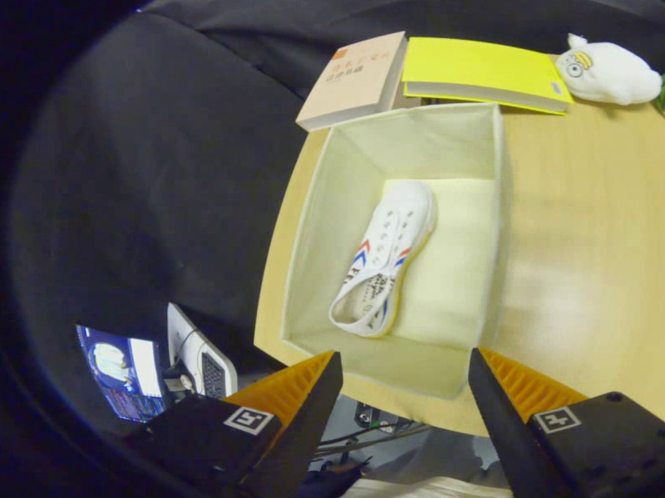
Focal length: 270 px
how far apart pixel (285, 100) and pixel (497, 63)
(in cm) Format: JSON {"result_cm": 67.0}
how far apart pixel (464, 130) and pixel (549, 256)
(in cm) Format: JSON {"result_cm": 20.0}
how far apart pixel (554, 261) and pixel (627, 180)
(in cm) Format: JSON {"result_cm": 18.6}
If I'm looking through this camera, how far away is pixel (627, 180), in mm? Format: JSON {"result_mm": 174}
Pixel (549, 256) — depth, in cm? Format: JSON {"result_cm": 24.2}
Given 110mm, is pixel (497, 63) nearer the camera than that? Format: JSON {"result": false}
